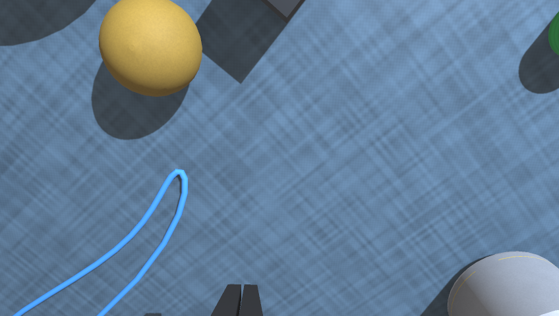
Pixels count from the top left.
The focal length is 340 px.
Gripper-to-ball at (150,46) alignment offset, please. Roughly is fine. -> left by 4 centimeters, then up by 8 centimeters
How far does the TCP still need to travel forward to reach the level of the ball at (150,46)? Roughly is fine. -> 5 centimeters
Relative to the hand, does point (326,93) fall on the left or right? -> right
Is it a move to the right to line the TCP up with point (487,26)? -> yes
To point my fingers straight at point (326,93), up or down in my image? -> up
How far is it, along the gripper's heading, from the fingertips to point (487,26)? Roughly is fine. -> 9 centimeters
